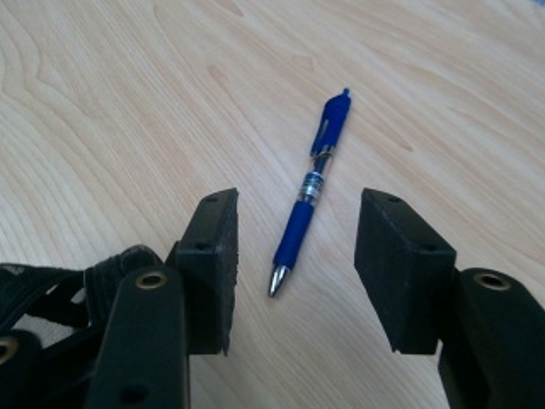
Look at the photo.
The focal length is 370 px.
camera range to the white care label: No white care label in view.
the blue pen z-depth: 8.2 inches.
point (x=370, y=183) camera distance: 8.8 inches.
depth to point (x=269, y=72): 10.5 inches.
